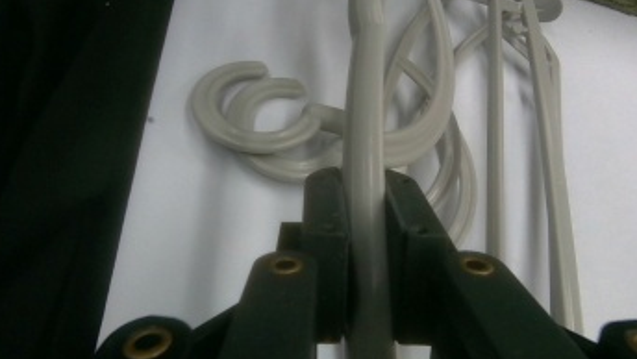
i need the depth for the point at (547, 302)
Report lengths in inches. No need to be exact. 8 inches
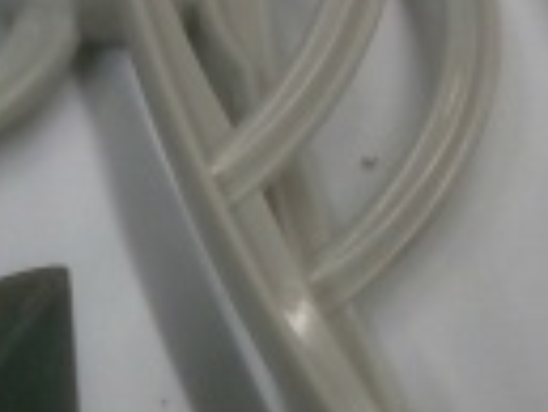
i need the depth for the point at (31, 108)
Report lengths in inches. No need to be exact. 6 inches
